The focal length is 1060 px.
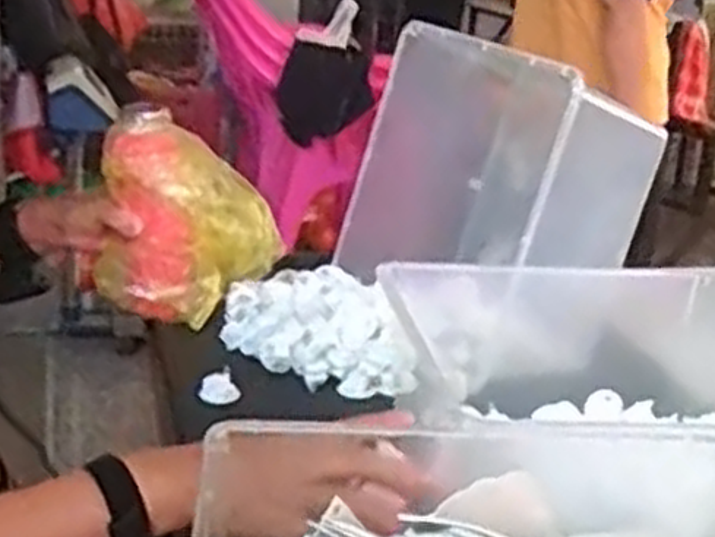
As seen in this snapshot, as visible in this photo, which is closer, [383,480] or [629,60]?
[383,480]

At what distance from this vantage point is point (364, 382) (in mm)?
934

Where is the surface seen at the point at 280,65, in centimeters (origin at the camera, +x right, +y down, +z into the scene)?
(-20.8, -54.8, 288.7)

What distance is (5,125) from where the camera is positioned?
8.882ft

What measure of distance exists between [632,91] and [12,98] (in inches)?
58.48

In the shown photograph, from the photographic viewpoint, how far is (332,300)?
1.026 m

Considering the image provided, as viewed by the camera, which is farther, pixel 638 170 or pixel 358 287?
pixel 358 287

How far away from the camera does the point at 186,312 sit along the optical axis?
3.402 feet

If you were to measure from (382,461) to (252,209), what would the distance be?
377 mm

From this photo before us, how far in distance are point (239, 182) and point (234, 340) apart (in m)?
0.152

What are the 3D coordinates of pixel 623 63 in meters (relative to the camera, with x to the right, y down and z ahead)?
(0.531, -0.409, 2.099)

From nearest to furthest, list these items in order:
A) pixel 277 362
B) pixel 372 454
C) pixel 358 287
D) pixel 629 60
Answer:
pixel 372 454 → pixel 277 362 → pixel 358 287 → pixel 629 60

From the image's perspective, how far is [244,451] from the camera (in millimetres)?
668

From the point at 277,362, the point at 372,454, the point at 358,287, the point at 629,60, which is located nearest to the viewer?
the point at 372,454

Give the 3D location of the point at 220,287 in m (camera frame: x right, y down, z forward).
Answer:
(-0.134, 0.019, 1.050)

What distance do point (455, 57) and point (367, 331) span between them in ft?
1.046

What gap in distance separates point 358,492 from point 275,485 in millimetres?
78

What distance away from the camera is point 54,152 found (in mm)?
2748

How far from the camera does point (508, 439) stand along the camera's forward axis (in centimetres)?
61.9

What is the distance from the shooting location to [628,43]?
2.081 m

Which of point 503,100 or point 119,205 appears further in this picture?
point 503,100

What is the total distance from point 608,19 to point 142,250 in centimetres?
132.4

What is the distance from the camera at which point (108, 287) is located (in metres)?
1.054
